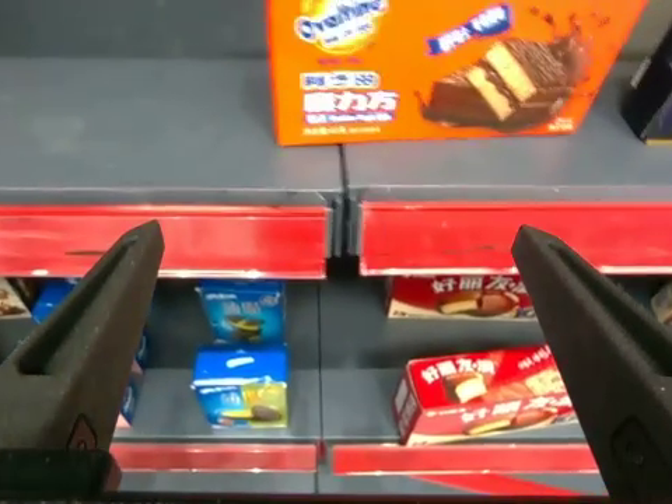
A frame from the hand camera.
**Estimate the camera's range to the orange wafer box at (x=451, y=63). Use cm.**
Roughly 23.2 centimeters

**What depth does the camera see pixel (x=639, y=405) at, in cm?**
Roughly 8.1 centimeters

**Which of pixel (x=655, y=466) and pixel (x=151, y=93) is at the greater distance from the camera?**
Pixel (x=151, y=93)

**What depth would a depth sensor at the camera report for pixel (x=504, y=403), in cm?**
Roughly 49.5 centimeters

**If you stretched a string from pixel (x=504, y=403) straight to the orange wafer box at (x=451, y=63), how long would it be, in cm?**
Roughly 38.6 centimeters

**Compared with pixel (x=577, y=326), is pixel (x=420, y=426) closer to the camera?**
No

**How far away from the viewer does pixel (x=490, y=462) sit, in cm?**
Roughly 57.6 centimeters

